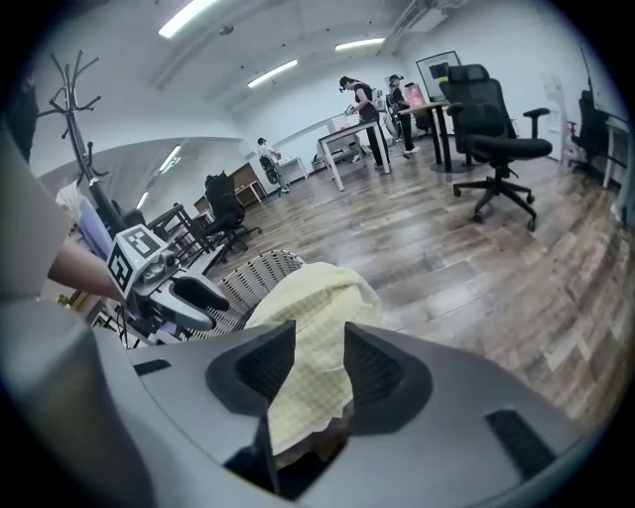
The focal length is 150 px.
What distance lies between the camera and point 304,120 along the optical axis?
144.17 inches

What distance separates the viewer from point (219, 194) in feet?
6.002

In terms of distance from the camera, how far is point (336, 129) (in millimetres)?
2001

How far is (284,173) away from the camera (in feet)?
15.180

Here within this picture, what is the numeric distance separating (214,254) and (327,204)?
184.4 cm

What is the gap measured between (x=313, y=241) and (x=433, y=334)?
100.8 centimetres

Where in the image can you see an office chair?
(490, 128)

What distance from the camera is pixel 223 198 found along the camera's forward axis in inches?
60.15

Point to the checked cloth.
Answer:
[318, 307]

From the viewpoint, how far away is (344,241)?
3.419 feet

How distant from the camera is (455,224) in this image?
27.81 inches

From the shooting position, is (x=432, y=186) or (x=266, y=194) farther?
(x=266, y=194)

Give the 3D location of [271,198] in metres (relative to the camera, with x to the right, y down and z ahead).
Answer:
(-1.435, -1.524, 4.124)

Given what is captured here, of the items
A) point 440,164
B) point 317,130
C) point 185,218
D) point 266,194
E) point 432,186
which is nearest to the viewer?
point 432,186

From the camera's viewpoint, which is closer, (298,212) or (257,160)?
(298,212)

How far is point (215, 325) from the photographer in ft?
0.560

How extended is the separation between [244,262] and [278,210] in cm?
138.6

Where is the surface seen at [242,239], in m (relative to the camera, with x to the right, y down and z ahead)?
(-1.224, -0.182, 2.194)

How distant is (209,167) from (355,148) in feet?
16.229
